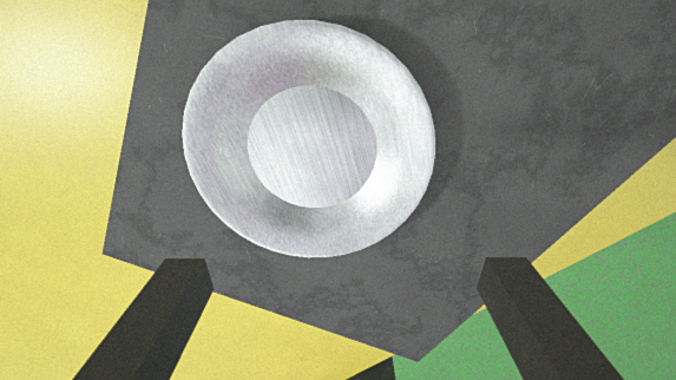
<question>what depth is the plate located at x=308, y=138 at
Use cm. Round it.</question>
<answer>Looks like 20 cm.</answer>
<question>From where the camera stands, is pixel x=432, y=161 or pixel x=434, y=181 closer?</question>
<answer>Going with pixel x=432, y=161.</answer>
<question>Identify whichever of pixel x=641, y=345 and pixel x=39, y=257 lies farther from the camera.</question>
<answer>Probably pixel x=641, y=345.</answer>
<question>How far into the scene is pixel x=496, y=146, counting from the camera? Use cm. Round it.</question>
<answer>The depth is 21 cm.</answer>
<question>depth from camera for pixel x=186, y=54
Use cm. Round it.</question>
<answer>The camera is 18 cm from pixel x=186, y=54.</answer>
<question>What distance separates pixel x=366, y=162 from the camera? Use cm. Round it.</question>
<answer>That's 21 cm.</answer>
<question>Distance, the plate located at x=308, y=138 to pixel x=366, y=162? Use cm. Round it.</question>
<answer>Roughly 4 cm in a straight line.</answer>
